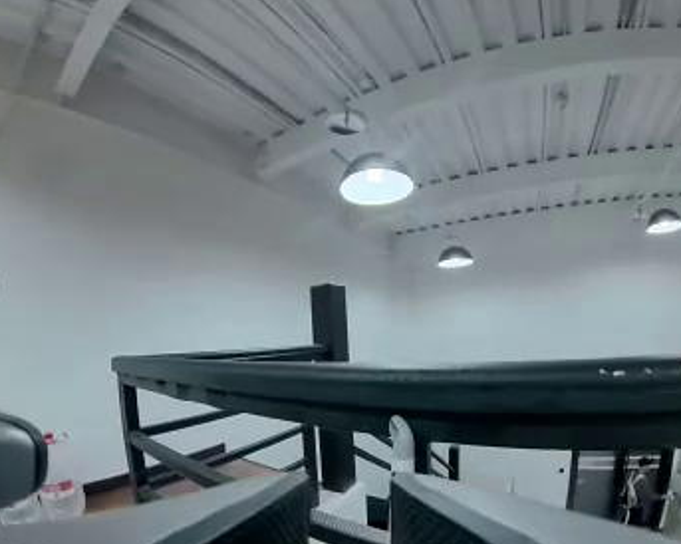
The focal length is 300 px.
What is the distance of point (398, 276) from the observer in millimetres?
5702

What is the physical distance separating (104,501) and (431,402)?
93.17 inches

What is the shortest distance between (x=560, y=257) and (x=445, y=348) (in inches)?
100.62

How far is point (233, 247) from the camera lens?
8.969 feet

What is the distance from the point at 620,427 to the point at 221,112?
3.14 metres

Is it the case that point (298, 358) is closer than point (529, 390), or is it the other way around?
point (529, 390)

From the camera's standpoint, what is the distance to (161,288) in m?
2.11

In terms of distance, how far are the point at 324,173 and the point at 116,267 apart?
101.79 inches

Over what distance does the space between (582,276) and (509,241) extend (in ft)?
4.51

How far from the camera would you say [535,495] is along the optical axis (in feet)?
12.36

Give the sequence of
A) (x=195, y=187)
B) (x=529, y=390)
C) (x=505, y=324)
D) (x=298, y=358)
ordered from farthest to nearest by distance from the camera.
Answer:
(x=505, y=324) > (x=195, y=187) > (x=298, y=358) > (x=529, y=390)

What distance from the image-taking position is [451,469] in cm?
336.9

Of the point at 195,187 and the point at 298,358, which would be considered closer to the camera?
the point at 298,358

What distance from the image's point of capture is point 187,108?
2.44 m

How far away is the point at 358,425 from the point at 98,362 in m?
2.14

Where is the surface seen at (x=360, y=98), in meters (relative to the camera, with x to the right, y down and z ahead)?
(0.157, -1.496, 2.469)

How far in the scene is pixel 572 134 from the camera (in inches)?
105.06

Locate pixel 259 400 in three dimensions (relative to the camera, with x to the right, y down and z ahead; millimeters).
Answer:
(-116, 176, 386)

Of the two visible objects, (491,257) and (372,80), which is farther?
(491,257)

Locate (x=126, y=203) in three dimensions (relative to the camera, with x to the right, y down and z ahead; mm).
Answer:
(-1562, -550, 1980)

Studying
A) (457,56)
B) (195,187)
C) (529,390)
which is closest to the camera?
(529,390)

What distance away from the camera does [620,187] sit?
139.11 inches

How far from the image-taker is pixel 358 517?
139.1cm
